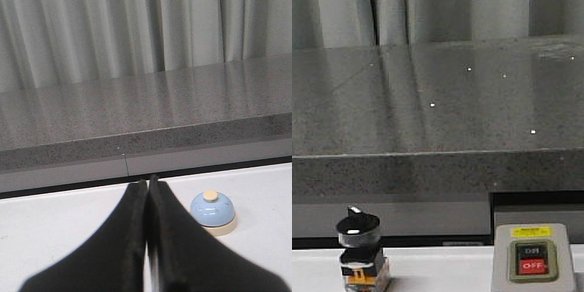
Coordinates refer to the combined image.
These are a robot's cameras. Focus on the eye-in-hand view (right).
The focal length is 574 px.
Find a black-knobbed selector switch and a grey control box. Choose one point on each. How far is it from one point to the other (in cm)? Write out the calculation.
Black-knobbed selector switch: pixel (359, 256), depth ≈ 45.1 cm
Grey control box: pixel (534, 285), depth ≈ 38.3 cm
Difference across the image ≈ 12.9 cm
Depth difference = 45.1 - 38.3 = 6.8 cm
Distance = √(difference across the image² + depth difference²) = √(12.9² + 6.8²) = 14.6 cm
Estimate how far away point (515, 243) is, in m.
0.434
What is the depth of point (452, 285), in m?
0.484
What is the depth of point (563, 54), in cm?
88.6
